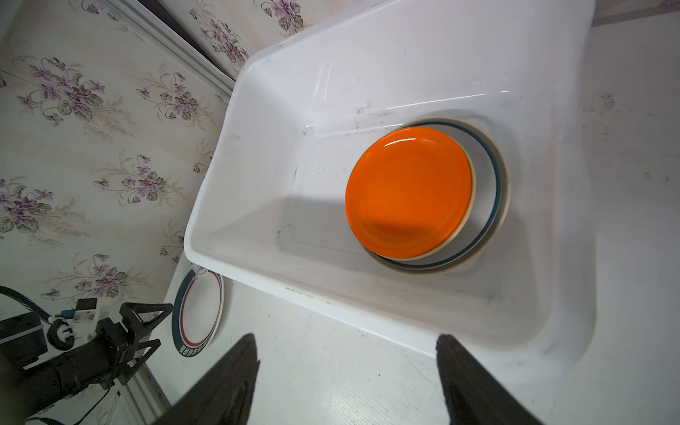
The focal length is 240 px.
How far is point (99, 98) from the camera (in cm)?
51.6
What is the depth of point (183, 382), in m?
0.486
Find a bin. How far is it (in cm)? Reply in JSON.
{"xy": [279, 206], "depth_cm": 45.9}
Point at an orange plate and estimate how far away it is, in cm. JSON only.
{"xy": [408, 194], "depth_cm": 28.5}
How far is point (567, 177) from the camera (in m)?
0.138
